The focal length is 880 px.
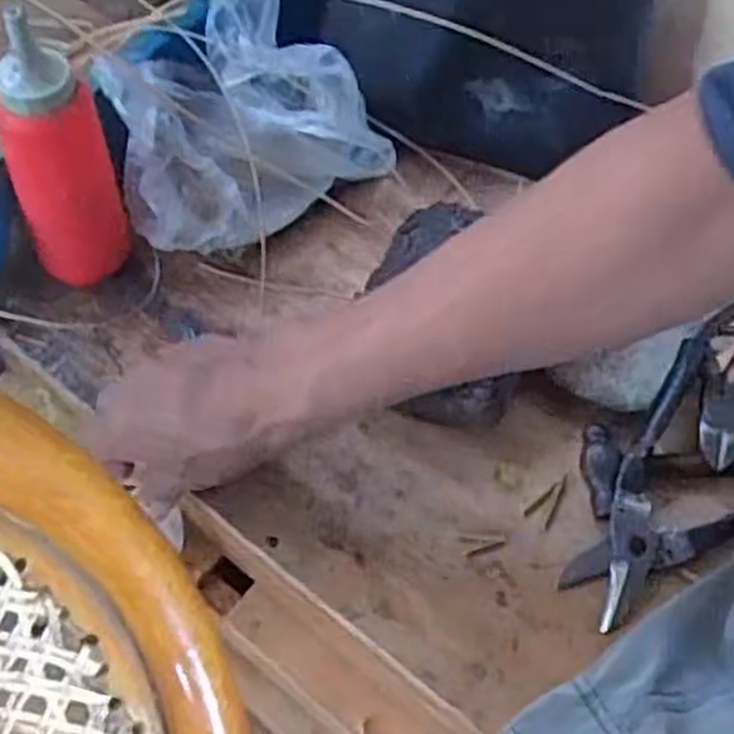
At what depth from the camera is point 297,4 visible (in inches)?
20.87

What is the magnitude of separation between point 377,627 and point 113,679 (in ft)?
0.599

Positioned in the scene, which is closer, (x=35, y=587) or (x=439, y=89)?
(x=35, y=587)

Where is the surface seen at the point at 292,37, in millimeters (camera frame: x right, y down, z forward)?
(-46, -204, 540)

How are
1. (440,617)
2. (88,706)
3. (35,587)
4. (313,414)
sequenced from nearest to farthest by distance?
(35,587), (88,706), (313,414), (440,617)

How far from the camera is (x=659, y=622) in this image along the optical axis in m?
0.417

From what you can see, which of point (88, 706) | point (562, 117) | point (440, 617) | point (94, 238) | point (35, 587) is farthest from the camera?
point (562, 117)

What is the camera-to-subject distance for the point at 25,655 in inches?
10.54

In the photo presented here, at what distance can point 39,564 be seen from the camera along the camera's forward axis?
0.858 ft

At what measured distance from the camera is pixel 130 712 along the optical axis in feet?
0.971

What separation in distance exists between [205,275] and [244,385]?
179 mm

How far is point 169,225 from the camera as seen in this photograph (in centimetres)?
51.5

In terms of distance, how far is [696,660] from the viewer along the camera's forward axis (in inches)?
15.76

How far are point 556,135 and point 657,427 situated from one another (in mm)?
205

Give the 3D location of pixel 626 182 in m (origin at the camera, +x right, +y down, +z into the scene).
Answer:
(0.091, -0.065, 0.311)

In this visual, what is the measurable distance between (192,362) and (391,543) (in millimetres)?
146

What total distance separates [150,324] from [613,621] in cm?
30.7

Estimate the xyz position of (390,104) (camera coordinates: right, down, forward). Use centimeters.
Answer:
(1.5, -16.9, 56.8)

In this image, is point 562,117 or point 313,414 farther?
point 562,117

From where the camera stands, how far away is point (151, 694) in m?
0.298

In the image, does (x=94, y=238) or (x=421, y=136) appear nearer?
(x=94, y=238)

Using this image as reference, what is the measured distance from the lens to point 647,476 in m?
0.482

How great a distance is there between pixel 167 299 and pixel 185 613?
11.19 inches
